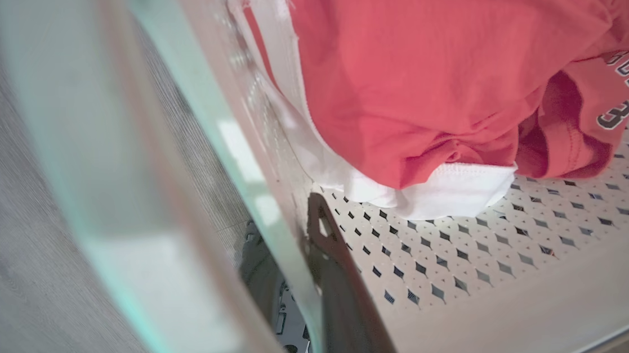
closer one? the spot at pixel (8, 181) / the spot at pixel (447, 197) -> the spot at pixel (447, 197)
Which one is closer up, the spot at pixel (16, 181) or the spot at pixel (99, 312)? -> the spot at pixel (16, 181)
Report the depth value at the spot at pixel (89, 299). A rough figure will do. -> 19 inches
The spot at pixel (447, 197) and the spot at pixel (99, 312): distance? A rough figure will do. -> 25 inches
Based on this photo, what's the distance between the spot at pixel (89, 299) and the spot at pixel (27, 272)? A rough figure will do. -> 4 inches
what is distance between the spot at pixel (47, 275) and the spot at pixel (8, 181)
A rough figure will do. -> 7 inches
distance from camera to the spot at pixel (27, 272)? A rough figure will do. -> 17 inches
